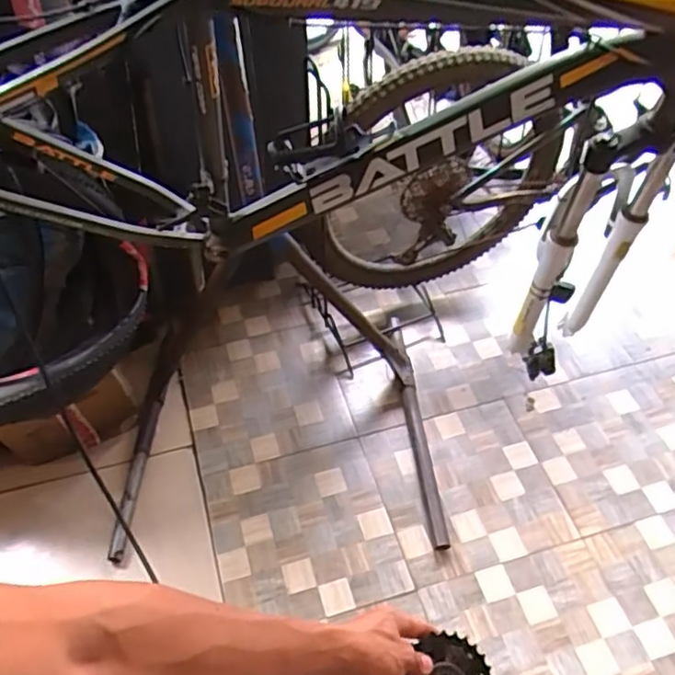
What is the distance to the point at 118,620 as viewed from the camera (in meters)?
0.376

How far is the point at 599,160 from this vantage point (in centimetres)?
80.4

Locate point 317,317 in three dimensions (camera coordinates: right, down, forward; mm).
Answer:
(-57, -57, 1854)

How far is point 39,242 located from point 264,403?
2.181ft

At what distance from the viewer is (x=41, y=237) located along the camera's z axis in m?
1.350

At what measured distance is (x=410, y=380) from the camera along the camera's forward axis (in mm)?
1687

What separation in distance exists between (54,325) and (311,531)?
0.756m

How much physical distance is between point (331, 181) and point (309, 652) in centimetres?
57.9

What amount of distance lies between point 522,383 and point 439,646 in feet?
3.834

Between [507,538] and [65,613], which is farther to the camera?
[507,538]

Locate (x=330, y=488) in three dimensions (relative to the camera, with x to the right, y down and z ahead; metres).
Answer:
(-0.016, 0.360, 1.543)

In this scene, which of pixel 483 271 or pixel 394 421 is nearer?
pixel 394 421

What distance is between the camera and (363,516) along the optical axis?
149.7cm

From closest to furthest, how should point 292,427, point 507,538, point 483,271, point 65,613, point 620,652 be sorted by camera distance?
point 65,613 < point 620,652 < point 507,538 < point 292,427 < point 483,271

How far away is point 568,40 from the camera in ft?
2.246

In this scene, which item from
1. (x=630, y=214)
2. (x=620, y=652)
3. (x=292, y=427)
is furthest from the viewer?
(x=292, y=427)

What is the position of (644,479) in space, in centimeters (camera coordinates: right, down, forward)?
(73.6, 34.1, 155.3)

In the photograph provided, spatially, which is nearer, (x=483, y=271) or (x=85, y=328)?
(x=85, y=328)

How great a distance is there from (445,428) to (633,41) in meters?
1.096

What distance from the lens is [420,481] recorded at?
1.546 m

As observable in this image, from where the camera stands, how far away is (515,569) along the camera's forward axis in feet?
4.667

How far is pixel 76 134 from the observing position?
1324mm

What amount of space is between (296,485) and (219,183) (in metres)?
0.861
